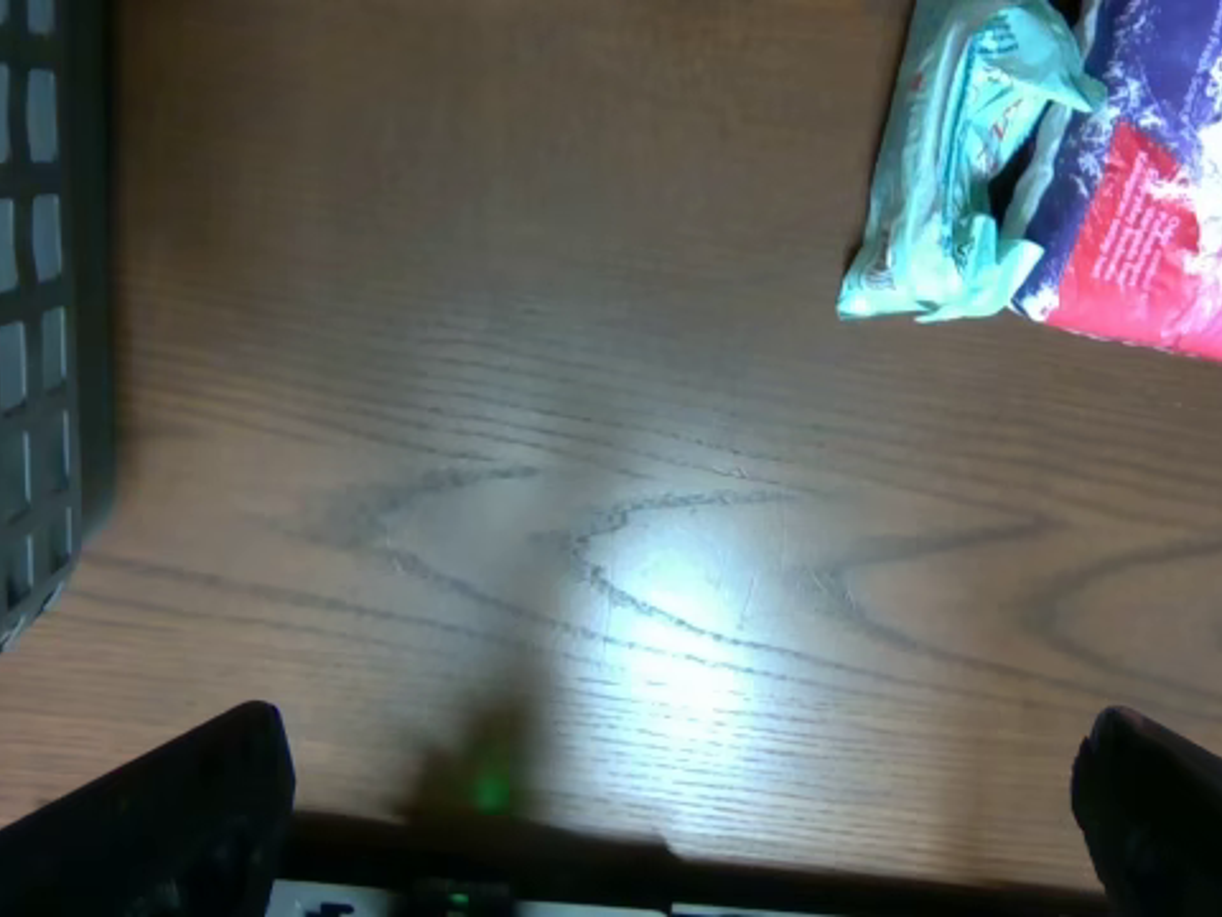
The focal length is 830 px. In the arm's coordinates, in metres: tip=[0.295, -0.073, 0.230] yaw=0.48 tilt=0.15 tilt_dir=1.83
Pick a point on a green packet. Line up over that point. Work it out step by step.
Green packet: at (991, 54)
Going straight down, the gripper lands at: (656, 357)
Offset right in the picture ≈ 0.100 m
Offset up in the picture ≈ 0.103 m
Picture right, in the arm's axes = (cos(yaw), sin(yaw)) = (cos(0.48), sin(0.48)) = (0.887, 0.462)
Picture up, in the arm's axes = (-sin(yaw), cos(yaw)) = (-0.462, 0.887)
Move = offset right × picture right + offset up × picture up = 0.100 × (0.887, 0.462) + 0.103 × (-0.462, 0.887) = (0.041, 0.138) m
New position = tip + move = (0.295, -0.073) + (0.041, 0.138) = (0.336, 0.065) m
Length of the move = √(0.041² + 0.138²) = 0.144 m
Already lined up (within 0.02 m)? 0.144 ≥ 0.02, so no
